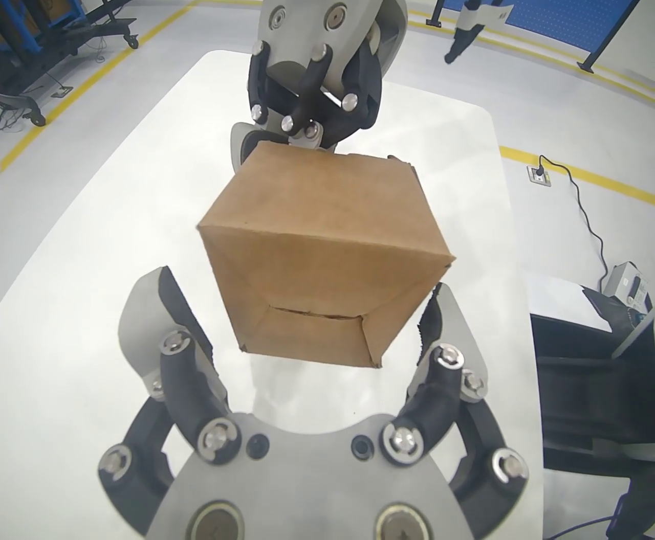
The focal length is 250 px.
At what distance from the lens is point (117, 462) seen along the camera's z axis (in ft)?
0.210

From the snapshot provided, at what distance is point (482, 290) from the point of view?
11.61 inches

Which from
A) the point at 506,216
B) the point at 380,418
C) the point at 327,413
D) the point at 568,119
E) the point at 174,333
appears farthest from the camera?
the point at 568,119

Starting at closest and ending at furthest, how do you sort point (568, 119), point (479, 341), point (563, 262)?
point (479, 341) → point (563, 262) → point (568, 119)

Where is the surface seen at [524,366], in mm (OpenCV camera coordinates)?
(234, 101, 257)

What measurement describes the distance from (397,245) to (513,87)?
99.03 inches

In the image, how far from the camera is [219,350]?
0.240 m

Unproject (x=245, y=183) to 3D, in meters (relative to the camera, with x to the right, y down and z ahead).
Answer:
(-0.027, -0.037, 0.098)

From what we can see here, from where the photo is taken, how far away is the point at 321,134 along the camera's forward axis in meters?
0.126

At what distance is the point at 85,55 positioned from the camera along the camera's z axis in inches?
65.35

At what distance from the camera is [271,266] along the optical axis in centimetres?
8.9

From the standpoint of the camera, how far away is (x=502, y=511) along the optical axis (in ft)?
0.179

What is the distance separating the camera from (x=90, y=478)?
0.182m

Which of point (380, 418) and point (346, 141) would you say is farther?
point (346, 141)

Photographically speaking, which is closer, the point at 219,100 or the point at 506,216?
the point at 506,216

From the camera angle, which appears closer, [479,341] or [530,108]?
[479,341]

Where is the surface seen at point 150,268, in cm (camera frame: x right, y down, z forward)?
(-18.4, -0.7, 27.2)

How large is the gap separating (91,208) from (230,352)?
0.268m

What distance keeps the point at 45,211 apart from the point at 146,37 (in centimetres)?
180.4

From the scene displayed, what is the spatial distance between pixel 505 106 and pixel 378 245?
2.226 m

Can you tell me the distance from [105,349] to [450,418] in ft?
0.967

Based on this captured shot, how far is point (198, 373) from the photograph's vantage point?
7.5 cm

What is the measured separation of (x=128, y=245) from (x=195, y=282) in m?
0.100
